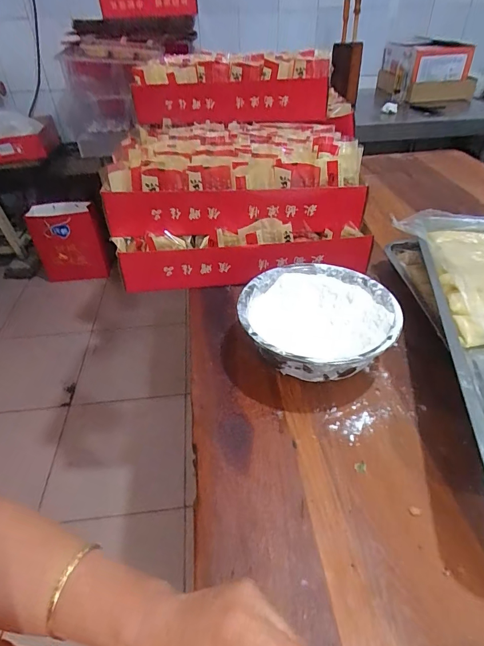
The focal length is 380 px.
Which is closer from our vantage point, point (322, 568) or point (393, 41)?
point (322, 568)

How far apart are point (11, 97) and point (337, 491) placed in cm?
206.9

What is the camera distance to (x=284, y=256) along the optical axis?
0.711 meters

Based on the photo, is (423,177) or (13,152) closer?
(423,177)

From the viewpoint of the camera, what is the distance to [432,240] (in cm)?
68.1

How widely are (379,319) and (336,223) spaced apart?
9.54 inches

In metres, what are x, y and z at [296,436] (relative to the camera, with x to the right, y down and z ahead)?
(0.068, 0.143, 0.484)

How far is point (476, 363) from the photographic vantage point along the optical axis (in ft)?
1.713

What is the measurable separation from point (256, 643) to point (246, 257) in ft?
1.860

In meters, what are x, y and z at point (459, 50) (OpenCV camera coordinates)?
(0.868, -1.084, 1.526)

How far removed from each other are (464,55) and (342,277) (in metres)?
1.594

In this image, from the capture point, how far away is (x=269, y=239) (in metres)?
0.717

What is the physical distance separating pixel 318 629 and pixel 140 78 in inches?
42.11

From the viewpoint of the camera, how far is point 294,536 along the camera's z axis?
393 millimetres

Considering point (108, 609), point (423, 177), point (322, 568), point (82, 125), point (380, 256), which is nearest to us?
point (108, 609)

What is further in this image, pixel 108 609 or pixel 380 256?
pixel 380 256

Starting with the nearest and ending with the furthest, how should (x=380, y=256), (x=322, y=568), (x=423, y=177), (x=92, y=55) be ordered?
(x=322, y=568) → (x=380, y=256) → (x=423, y=177) → (x=92, y=55)

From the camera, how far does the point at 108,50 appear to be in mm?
1416

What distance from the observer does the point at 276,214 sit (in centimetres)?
70.5

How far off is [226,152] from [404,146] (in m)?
1.120

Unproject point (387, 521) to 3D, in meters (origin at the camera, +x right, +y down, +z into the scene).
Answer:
(0.150, 0.204, 0.395)

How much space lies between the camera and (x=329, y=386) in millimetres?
544

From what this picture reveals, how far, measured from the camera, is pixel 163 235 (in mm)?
734
